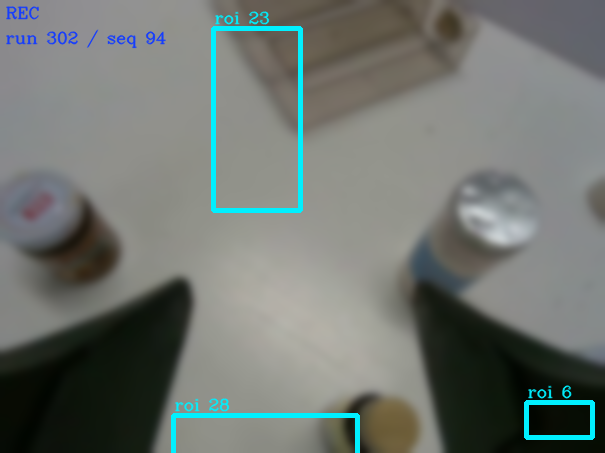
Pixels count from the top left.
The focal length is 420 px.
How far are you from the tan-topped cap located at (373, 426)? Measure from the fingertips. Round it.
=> Roughly 10cm
